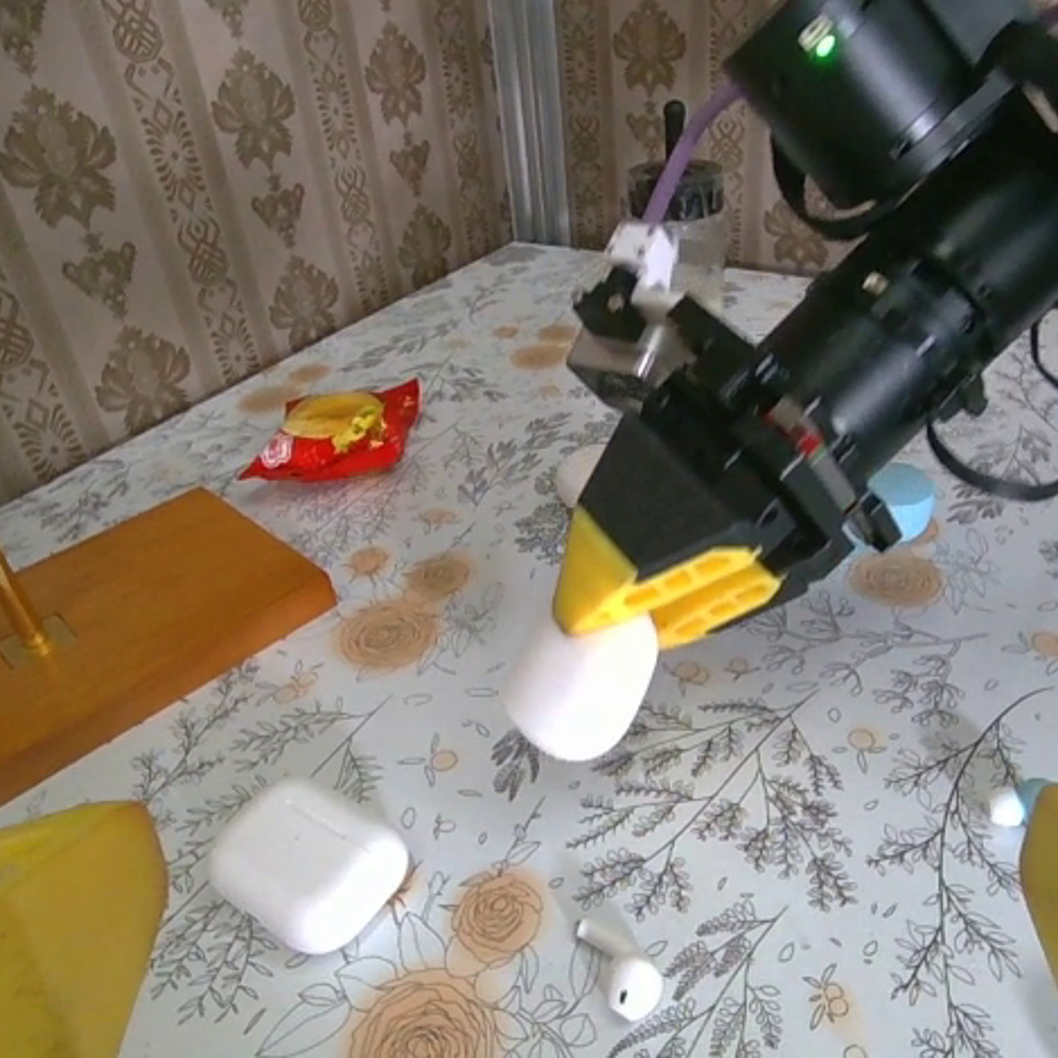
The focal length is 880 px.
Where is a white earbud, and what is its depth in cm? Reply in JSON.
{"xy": [635, 984], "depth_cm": 23.4}
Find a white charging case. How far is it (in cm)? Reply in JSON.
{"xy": [303, 860], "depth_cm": 26.1}
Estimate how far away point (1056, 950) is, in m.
0.09
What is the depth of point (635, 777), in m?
0.30
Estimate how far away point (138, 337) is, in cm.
55.2
